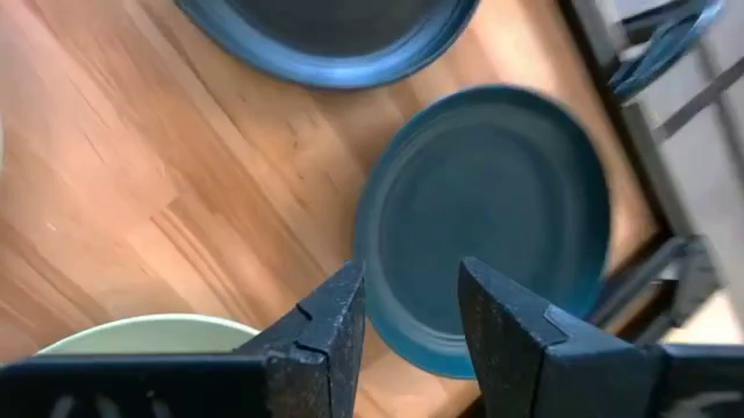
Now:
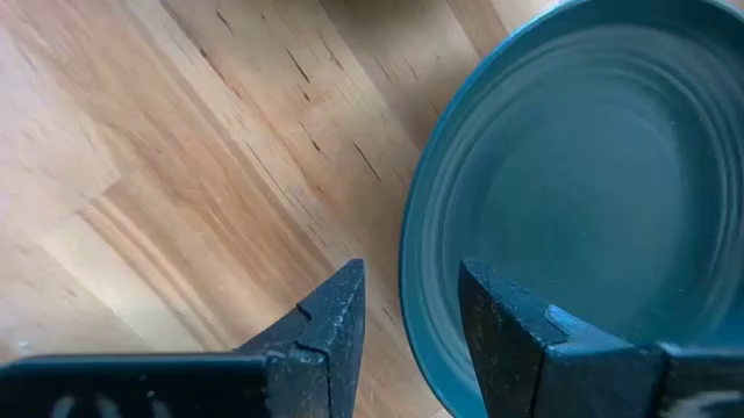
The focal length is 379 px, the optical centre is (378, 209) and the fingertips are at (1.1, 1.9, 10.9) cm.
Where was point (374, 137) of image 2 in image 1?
[338, 170]
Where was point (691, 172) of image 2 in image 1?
[549, 191]
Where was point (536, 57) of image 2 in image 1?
[440, 120]
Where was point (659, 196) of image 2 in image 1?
[529, 206]
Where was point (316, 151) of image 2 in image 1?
[301, 180]
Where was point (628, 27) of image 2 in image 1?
[498, 105]
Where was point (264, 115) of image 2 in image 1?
[268, 158]
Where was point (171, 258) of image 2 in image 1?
[208, 249]
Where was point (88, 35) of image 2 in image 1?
[162, 110]
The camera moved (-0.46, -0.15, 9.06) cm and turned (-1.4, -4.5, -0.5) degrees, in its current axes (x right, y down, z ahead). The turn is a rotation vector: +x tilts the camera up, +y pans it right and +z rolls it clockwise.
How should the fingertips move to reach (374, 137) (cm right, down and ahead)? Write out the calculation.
In image 1: (338, 170)
Lens distortion: small
Corrected for the turn = (338, 170) rotated by (1.4, 4.5, 0.5) degrees = (368, 161)
Parallax in y = 161 - 137 = 24 px
Pixels from centre = 161 - 209 = -48 px
Depth = (focal length * move down - pixels from centre * move ahead) / parallax = (379 * (-0.15) - (-48) * 9.06) / 24 = (-56.85 - (-434.88)) / 24 = 378.03 / 24 = 15.8 cm
Right of the camera = (x - centre x) * depth / focal length = (374 - 378) * 15.8 / 379 = -0.2 cm
Down from the camera = (y - centre y) * depth / focal length = (137 - 209) * 15.8 / 379 = -3.0 cm
From the fingertips = (right, down, depth) - fingertips = (-0.2, -3.0, 15.8) - (1.1, 1.9, 10.9) = (-1.3, -4.9, 4.9) cm
Would closing now pinch that exact spot? no
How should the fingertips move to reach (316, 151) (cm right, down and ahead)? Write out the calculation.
In image 1: (301, 180)
Lens distortion: small
Corrected for the turn = (301, 180) rotated by (1.4, 4.5, 0.5) degrees = (332, 171)
Parallax in y = 171 - 151 = 20 px
Pixels from centre = 171 - 209 = -38 px
Depth = (focal length * move down - pixels from centre * move ahead) / parallax = (379 * (-0.15) - (-38) * 9.06) / 20 = (-56.85 - (-344.28)) / 20 = 287.43 / 20 = 14.4 cm
Right of the camera = (x - centre x) * depth / focal length = (316 - 378) * 14.4 / 379 = -2.4 cm
Down from the camera = (y - centre y) * depth / focal length = (151 - 209) * 14.4 / 379 = -2.2 cm
From the fingertips = (right, down, depth) - fingertips = (-2.4, -2.2, 14.4) - (1.1, 1.9, 10.9) = (-3.5, -4.1, 3.5) cm
Would closing now pinch that exact spot? no
